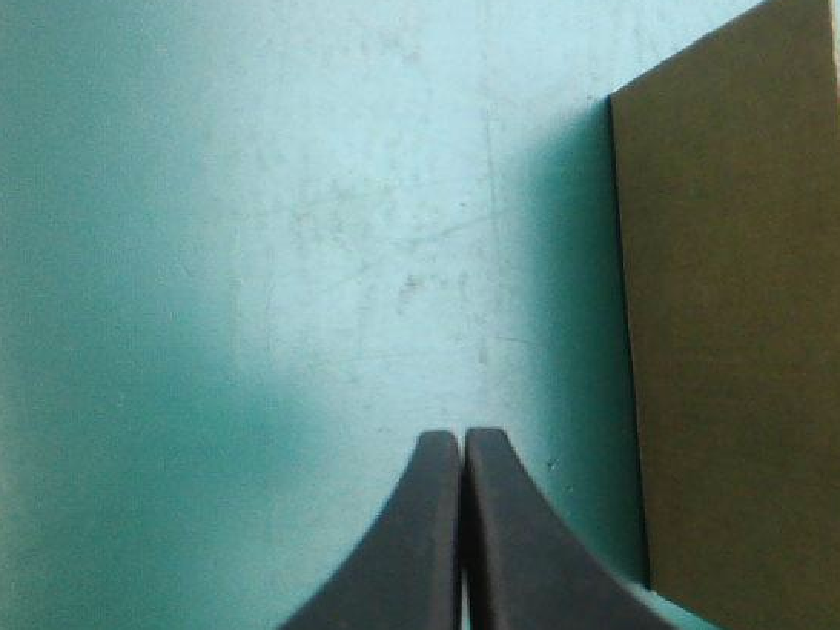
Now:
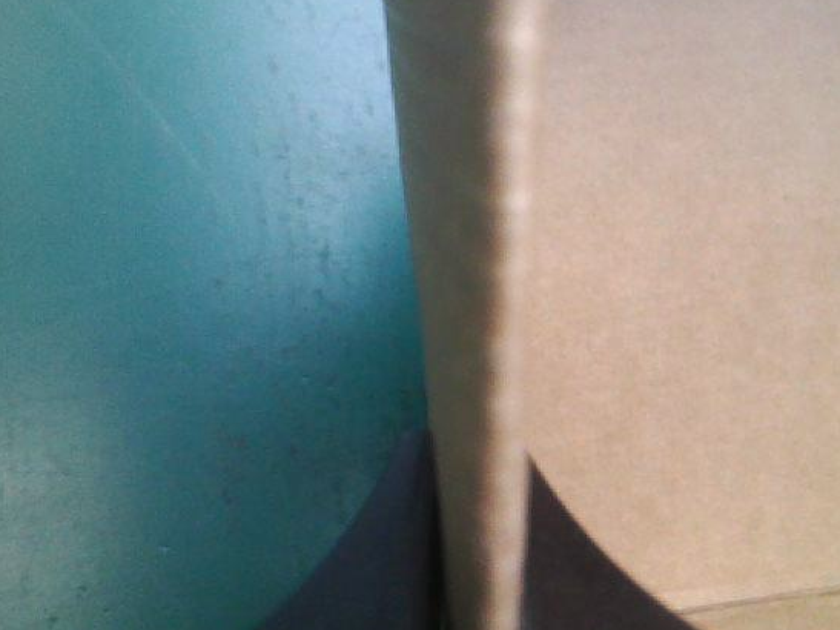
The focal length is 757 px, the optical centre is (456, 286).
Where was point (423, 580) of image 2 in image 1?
on the gripper
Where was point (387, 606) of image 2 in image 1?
on the gripper
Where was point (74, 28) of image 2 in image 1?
out of view
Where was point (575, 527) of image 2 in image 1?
on the gripper
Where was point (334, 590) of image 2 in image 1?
on the gripper
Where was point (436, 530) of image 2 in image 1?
on the gripper
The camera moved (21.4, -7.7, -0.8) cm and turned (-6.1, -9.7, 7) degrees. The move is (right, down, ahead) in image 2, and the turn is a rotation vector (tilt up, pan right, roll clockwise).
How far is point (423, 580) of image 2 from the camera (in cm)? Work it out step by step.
In image 1: it moves with the camera, so can't triangulate
Estimated depth ≈ 8.0 cm
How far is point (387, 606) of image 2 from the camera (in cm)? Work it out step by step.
In image 1: it moves with the camera, so can't triangulate
Estimated depth ≈ 7.2 cm
